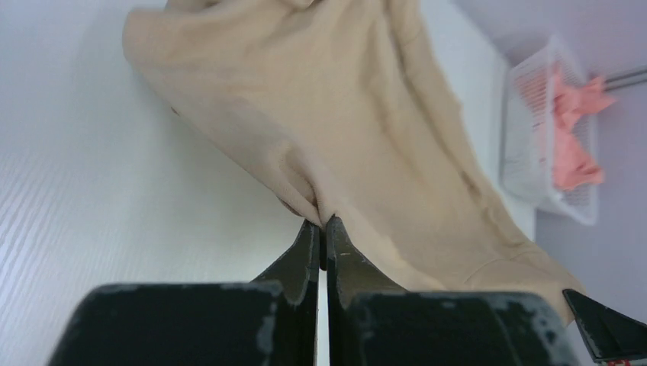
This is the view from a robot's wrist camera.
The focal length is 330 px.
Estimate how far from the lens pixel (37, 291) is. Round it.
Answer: The camera is 0.23 metres from pixel (37, 291).
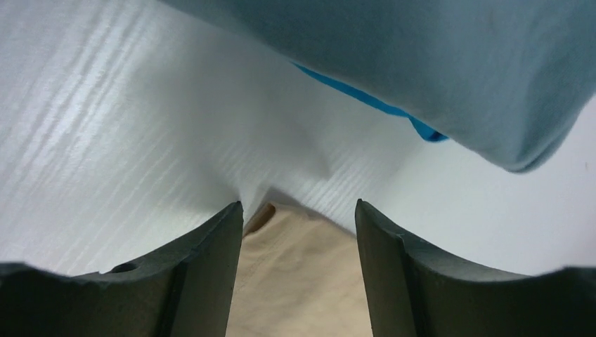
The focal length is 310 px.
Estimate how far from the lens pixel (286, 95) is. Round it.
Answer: The camera is 0.13 metres from pixel (286, 95).
